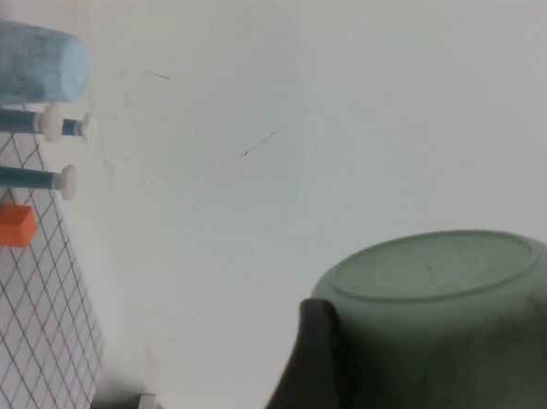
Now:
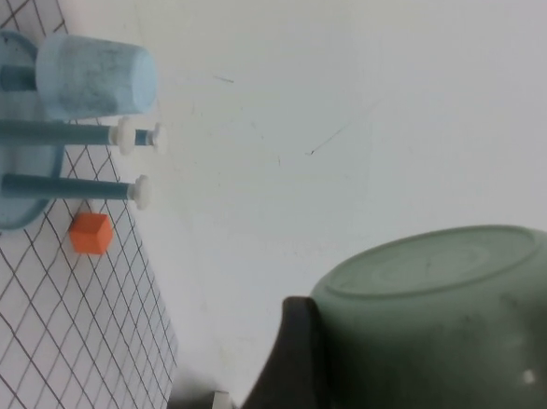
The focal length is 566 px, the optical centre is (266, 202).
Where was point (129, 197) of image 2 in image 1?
[54, 187]
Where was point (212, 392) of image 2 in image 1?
[138, 395]
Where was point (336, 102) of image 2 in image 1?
[270, 104]
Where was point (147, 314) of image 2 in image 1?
[72, 312]
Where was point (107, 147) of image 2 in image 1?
[34, 136]
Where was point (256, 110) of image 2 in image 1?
[190, 107]
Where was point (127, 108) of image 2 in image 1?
[55, 95]
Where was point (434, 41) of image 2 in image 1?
[363, 50]
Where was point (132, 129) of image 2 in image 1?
[59, 118]
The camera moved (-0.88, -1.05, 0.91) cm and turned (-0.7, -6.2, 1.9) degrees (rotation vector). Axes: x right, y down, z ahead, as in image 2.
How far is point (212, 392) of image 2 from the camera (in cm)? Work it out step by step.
Same point in image 1: (138, 395)
Lens distortion: small
Corrected for the turn = (138, 395) rotated by (0.7, 6.2, -1.9) degrees = (208, 387)
Shift in y = 387 - 392 = -5 px, too small to triangulate
Depth by eye ≈ 117.3 cm
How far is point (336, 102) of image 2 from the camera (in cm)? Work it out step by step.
Same point in image 1: (270, 104)
Lens distortion: small
Corrected for the turn = (270, 104) rotated by (0.7, 6.2, -1.9) degrees = (328, 95)
Shift in x = 328 - 336 = -8 px, too small to triangulate
Depth by eye ≈ 66.9 cm
